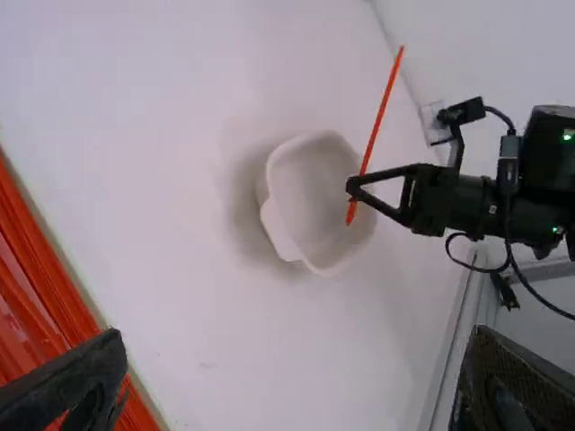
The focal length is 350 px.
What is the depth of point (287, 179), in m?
0.414
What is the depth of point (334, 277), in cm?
43.4
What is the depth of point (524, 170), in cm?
30.5
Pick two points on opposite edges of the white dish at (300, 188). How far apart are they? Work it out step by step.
Actual span ≈ 15.1 cm
Edges: (293, 137), (336, 271)
Span in the image = √((336 - 293)² + (271 - 137)²) = 141 px
